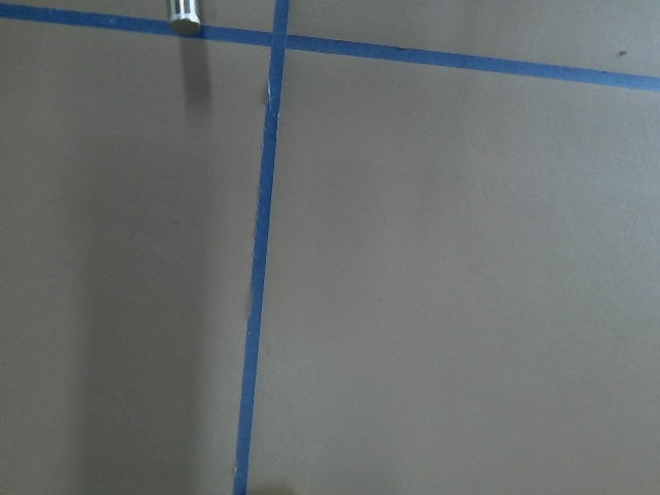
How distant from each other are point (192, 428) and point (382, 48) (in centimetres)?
31.6

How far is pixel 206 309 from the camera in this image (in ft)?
1.159

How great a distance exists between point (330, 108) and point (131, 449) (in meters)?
0.293

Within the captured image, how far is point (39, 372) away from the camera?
0.348 metres

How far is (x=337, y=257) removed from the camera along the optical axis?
357mm

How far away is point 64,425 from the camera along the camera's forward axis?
0.351 m

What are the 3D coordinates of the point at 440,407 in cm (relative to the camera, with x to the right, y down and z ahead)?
(8.5, 12.5, 36.9)

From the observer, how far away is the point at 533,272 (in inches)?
14.50

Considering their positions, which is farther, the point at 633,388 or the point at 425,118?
the point at 633,388

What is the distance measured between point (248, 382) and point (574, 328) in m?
0.256

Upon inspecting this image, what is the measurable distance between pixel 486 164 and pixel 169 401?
297 millimetres

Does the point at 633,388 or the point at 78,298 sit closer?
the point at 78,298

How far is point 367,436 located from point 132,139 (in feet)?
0.925

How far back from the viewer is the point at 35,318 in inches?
13.59

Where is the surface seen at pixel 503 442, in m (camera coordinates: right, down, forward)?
(0.135, 0.155, 0.374)

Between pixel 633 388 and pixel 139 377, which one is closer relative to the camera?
pixel 139 377

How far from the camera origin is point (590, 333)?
0.374m

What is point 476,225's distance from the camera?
0.363 metres

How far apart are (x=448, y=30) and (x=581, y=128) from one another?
0.126 m

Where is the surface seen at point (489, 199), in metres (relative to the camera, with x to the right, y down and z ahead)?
(0.120, -0.035, 0.363)

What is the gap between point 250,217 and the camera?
35.2 centimetres
